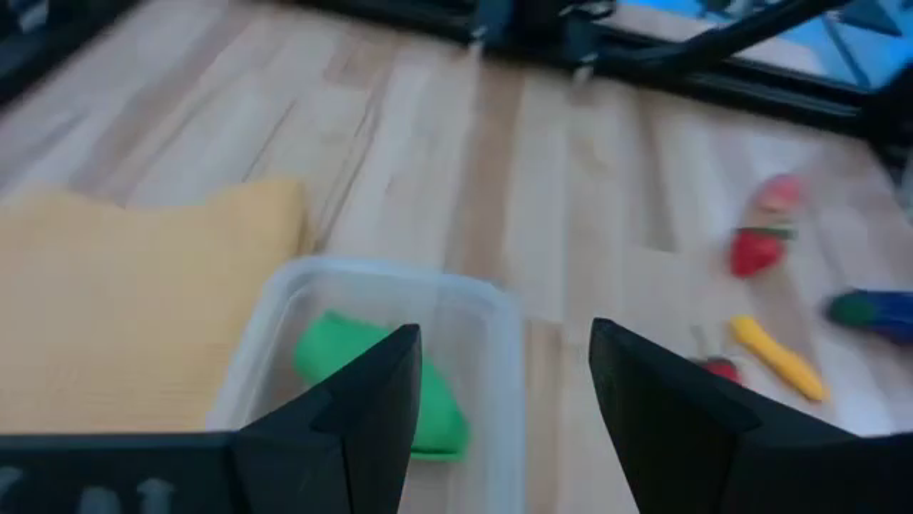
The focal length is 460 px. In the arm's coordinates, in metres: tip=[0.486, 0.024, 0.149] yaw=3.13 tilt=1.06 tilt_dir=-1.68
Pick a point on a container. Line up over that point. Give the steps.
Container: pixel (391, 294)
Where the gripper would land: (432, 497)
Offset right in the picture ≈ -0.030 m
Offset up in the picture ≈ 0.086 m
Picture right, in the arm's axes = (cos(yaw), sin(yaw)) = (cos(3.13), sin(3.13)) = (-1.000, 0.012)
Picture up, in the arm's axes = (-sin(yaw), cos(yaw)) = (-0.012, -1.000)
Move = offset right × picture right + offset up × picture up = -0.030 × (-1.000, 0.012) + 0.086 × (-0.012, -1.000) = (0.029, -0.086) m
Goal = tip + move = (0.486, 0.024) + (0.029, -0.086) = (0.515, -0.062) m
Length of the move = √(0.029² + (-0.086)²) = 0.091 m
Lined up already (within 0.02 m)? 0.091 ≥ 0.02, so no
